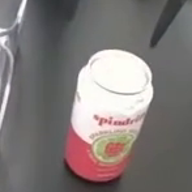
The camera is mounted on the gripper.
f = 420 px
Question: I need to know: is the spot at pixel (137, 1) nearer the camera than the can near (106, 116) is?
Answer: No

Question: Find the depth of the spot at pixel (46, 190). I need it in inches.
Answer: 15.7 in

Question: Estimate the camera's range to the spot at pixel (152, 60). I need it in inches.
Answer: 22.6 in

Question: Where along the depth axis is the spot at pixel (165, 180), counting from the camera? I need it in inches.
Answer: 16.8 in

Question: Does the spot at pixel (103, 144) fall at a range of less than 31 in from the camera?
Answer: Yes

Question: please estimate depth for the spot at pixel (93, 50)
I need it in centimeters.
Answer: 56.7 cm

